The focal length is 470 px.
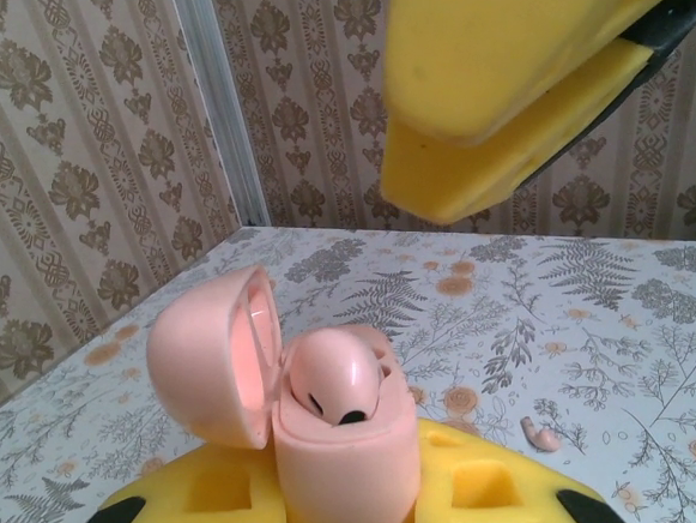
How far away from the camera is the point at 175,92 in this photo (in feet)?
2.323

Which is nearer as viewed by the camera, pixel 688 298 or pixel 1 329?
pixel 688 298

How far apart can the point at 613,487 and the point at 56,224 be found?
613 mm

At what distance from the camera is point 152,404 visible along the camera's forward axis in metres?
0.436

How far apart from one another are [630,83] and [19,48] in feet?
2.029

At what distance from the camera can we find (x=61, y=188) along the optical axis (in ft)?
1.833

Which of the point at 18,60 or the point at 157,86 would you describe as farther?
the point at 157,86

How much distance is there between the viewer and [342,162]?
746 mm

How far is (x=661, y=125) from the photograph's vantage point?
21.26 inches

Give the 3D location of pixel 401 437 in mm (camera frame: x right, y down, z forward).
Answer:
(7, 22, 58)

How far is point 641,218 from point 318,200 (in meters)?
0.477

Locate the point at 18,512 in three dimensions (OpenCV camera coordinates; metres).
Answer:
(-0.255, 0.195, 0.351)

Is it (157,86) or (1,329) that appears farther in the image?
(157,86)

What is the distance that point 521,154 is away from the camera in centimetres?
8.5

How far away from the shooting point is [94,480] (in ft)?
1.203

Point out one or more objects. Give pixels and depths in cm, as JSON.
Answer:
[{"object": "tiny salmon-pink plastic bud", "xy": [336, 384], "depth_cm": 6.0}, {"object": "floral-printed table", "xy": [625, 343], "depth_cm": 40.4}]

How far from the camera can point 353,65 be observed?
66.1 cm

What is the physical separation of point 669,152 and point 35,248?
75.0cm
